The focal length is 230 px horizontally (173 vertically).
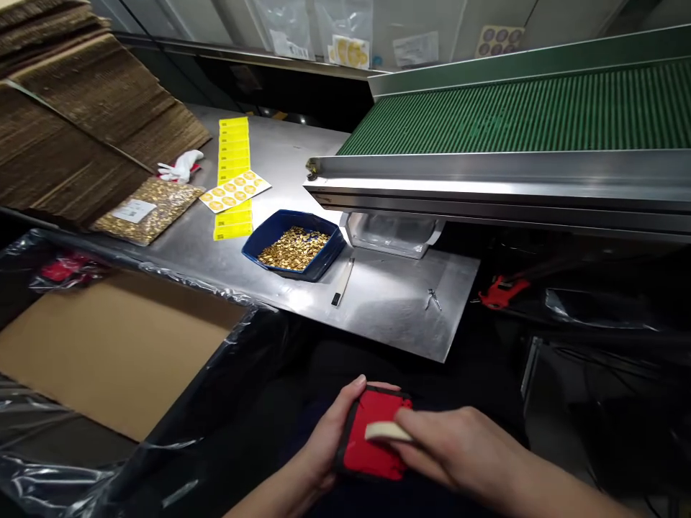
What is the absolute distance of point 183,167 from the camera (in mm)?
687

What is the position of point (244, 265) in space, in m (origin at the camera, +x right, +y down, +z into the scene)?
(-0.223, 0.020, 0.551)

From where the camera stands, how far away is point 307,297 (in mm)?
501

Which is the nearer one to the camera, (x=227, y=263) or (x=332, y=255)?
(x=332, y=255)

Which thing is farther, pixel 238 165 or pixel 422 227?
pixel 238 165

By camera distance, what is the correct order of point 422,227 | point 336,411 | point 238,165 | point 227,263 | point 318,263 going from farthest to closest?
point 238,165
point 227,263
point 422,227
point 318,263
point 336,411

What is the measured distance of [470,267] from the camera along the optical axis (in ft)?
1.513

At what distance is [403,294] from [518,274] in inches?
11.87

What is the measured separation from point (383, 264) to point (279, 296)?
0.242 meters

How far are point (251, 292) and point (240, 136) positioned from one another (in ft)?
2.147

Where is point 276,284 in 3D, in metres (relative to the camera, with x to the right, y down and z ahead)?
(-0.147, 0.075, 0.523)

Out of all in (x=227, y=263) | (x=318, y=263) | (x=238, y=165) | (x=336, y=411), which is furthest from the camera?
(x=238, y=165)

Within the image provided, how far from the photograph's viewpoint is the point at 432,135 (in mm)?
353

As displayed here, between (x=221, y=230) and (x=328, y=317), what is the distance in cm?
38.2

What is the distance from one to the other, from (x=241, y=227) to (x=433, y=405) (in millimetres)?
632

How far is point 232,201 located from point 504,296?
74.7 cm

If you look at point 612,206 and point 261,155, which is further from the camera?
point 261,155

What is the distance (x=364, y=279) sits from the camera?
0.494 m

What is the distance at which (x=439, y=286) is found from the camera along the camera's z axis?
0.454m

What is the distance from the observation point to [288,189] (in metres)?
0.642

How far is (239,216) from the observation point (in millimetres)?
612

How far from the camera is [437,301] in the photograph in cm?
44.0

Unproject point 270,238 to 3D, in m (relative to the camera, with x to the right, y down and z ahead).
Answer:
(-0.161, -0.059, 0.529)
